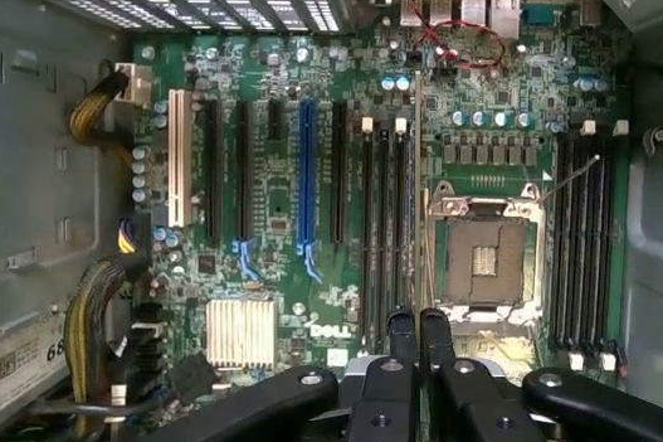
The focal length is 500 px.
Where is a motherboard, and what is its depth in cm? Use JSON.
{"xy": [326, 181], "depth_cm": 32.3}
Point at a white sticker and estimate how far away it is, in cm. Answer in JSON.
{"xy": [29, 354], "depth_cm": 24.7}
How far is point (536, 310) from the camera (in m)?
0.323
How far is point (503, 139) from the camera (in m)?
0.319
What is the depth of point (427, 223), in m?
0.322
